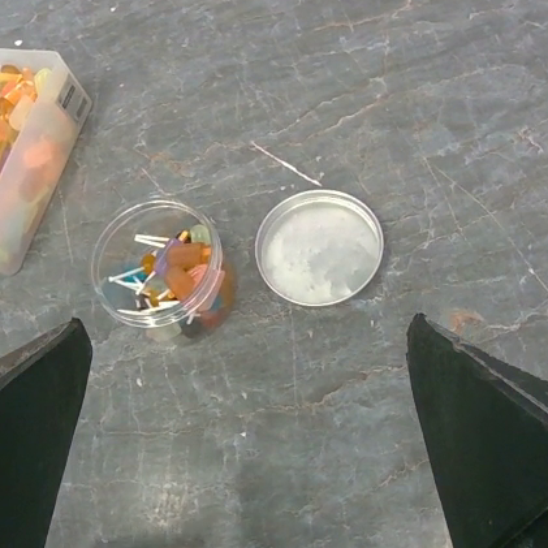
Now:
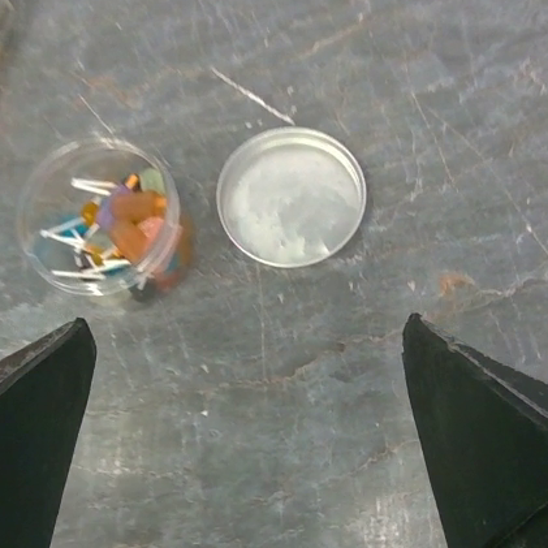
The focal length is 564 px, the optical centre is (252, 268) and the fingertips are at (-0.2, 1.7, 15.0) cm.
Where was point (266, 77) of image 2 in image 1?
[297, 148]
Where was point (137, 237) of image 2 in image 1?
[187, 281]
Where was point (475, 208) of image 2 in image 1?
[482, 254]
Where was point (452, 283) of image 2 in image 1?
[462, 319]
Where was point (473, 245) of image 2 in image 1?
[480, 286]
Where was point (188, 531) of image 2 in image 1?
[227, 540]
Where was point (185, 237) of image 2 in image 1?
[227, 281]
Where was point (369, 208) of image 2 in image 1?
[387, 256]
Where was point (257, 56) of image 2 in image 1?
[290, 131]
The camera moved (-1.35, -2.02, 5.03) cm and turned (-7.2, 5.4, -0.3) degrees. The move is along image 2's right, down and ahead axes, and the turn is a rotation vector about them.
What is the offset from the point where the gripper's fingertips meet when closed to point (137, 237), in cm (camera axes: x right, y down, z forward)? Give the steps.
Match in image 1: (187, 281)
Lens distortion: small
With the camera's turn undone = (187, 281) rotated by (7.2, -5.4, 0.3) degrees = (132, 209)
Disparity in y = 209 − 237 = -28 px
Pixels from centre = 209 − 268 = -59 px
Depth = (focal length × move down − pixels from centre × move ahead) / disparity = (564 × (-2.02) − (-59) × 5.03) / (-28) = (-1139.28 − (-296.77)) / (-28) = -842.51 / (-28) = 30.1 cm
Right of the camera = (x − centre x) × depth / focal length = (137 − 252) × 30.1 / 564 = -6.1 cm
Down from the camera = (y − centre y) × depth / focal length = (237 − 268) × 30.1 / 564 = -1.7 cm
Offset = (right, down, depth) − fingertips = (-6.1, -1.7, 30.1) − (-0.2, 1.7, 15.0) = (-5.9, -3.4, 15.1) cm
If I closed now, would that point be between the fingertips? no
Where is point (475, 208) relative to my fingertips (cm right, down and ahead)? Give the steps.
Match in image 1: (482, 254)
Lens distortion: small
With the camera's turn undone = (482, 254) rotated by (7.2, -5.4, 0.3) degrees = (424, 185)
Disparity in x = 424 − 475 = -51 px
Pixels from centre = 424 − 252 = 172 px
Depth = (focal length × move right − pixels from centre × move ahead) / disparity = (564 × (-1.35) − 172 × 5.03) / (-51) = (-761.4 − 865.16) / (-51) = -1626.56 / (-51) = 31.9 cm
Right of the camera = (x − centre x) × depth / focal length = (475 − 252) × 31.9 / 564 = 12.6 cm
Down from the camera = (y − centre y) × depth / focal length = (208 − 268) × 31.9 / 564 = -3.4 cm
Offset = (right, down, depth) − fingertips = (12.6, -3.4, 31.9) − (-0.2, 1.7, 15.0) = (12.8, -5.1, 16.9) cm
If I closed now, would that point be between the fingertips? no
